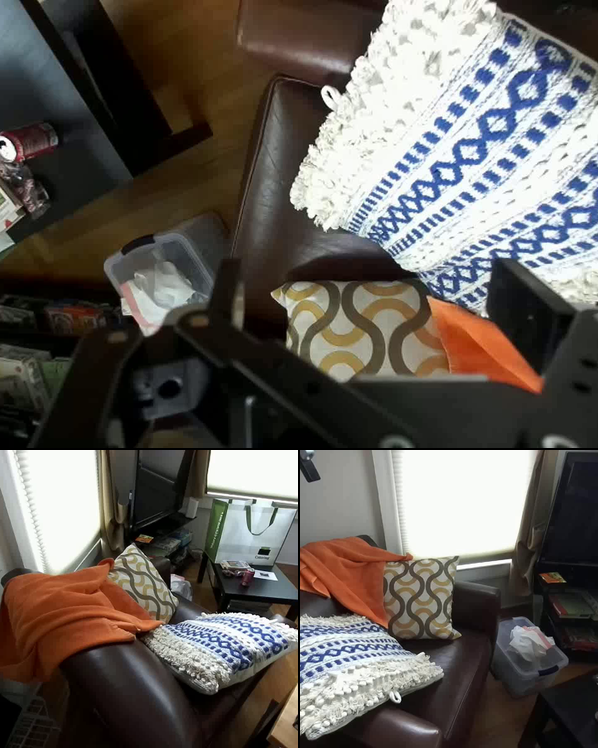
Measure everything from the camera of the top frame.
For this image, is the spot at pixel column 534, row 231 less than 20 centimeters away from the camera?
No

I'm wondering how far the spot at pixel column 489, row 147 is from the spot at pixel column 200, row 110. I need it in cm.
I'd say 105 centimeters.

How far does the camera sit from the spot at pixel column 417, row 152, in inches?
Its depth is about 22 inches.

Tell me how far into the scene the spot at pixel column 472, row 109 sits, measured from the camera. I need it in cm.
I'd say 50 centimeters.

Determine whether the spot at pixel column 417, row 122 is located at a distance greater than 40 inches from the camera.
No

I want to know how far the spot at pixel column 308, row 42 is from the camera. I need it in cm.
Looks like 67 centimeters.

